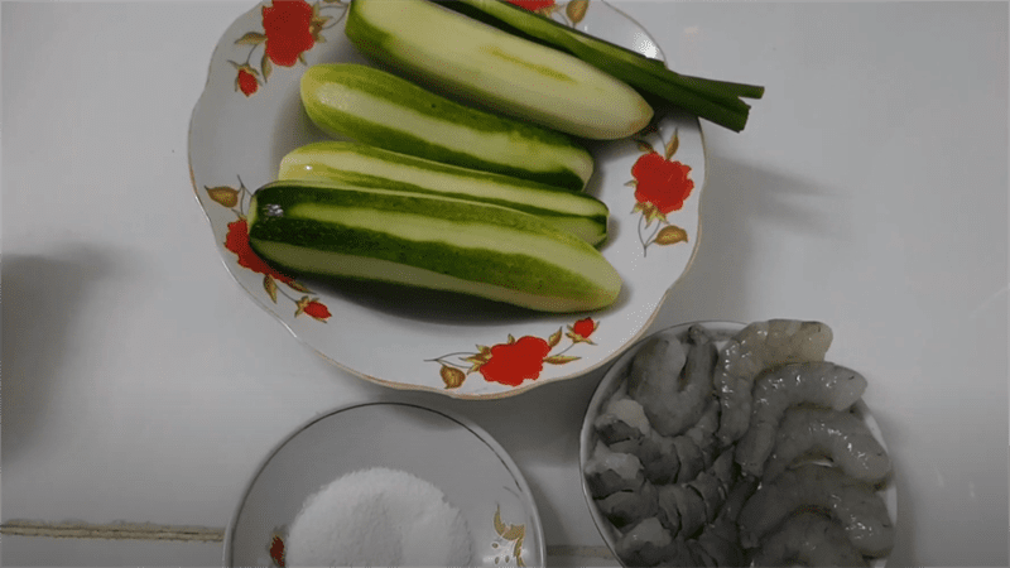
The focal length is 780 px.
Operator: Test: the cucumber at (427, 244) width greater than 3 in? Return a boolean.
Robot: False
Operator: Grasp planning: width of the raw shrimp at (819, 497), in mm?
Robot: 19 mm.
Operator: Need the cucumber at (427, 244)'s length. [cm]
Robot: 16.4 cm.
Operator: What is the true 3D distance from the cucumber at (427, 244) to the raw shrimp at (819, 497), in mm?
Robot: 208 mm.
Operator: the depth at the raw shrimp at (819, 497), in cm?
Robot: 34.6 cm.
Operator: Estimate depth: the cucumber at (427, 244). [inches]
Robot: 13.3 in.
